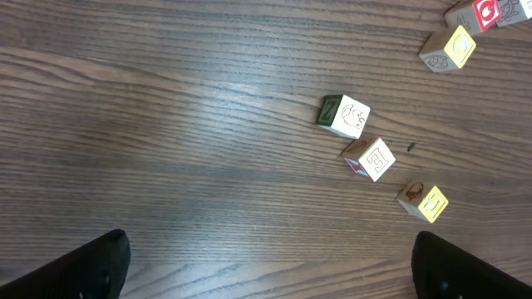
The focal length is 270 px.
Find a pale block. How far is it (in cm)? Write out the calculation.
Position in the image: (421, 198)
Opposite edges: (411, 214), (434, 185)
Apparent span = √((434 - 411)² + (214 - 185)²) = 37 px
Real span ≈ 4.0 cm
Depth = focal length × real span / apparent span = 270 × 4.0 / 37 = 29.2 cm
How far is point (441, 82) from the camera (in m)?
0.29
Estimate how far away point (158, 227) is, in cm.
22.9
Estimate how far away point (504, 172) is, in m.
0.34
